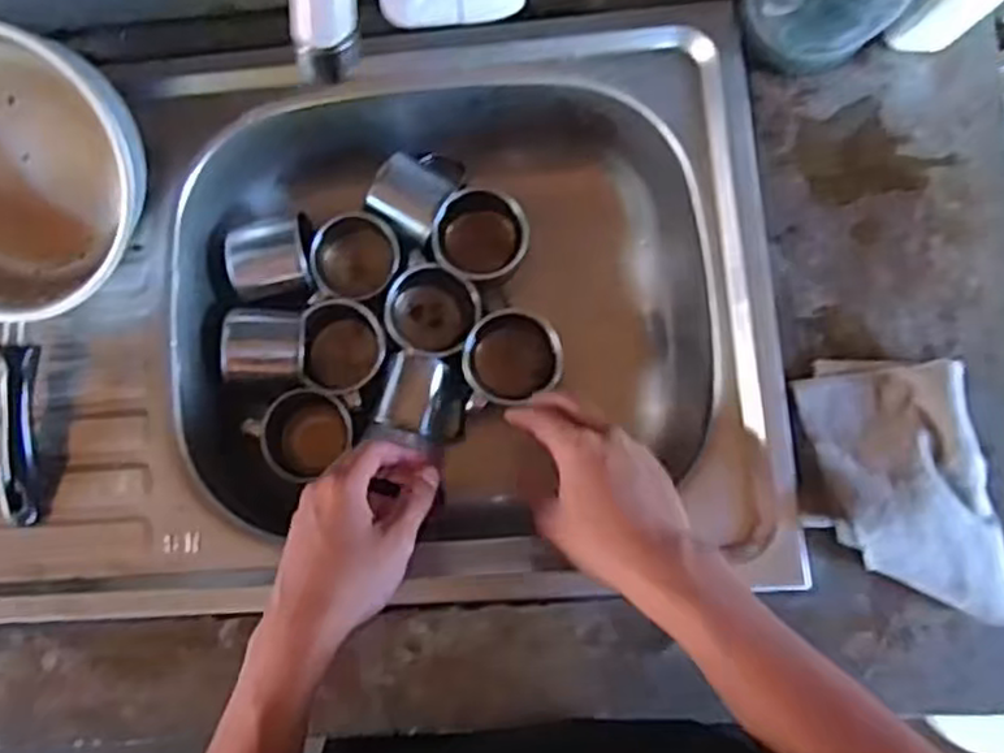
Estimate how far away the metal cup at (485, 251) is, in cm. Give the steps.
Opposite edges: (441, 207), (520, 267)
Actual size ~ 7.9 cm
Size in the image = sqrt((520 - 441)**2 + (267 - 207)**2) = 99 px
Focal length ~ 870 px
Depth = focal length * actual size / size in the image = 870 * 7.9 / 99 = 69.4 cm
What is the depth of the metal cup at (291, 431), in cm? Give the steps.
Opposite edges: (266, 464), (343, 403)
Actual size ~ 7.9 cm
Size in the image = sqrt((343 - 266)**2 + (464 - 403)**2) = 98 px
Depth = focal length * actual size / size in the image = 870 * 7.9 / 98 = 70.1 cm
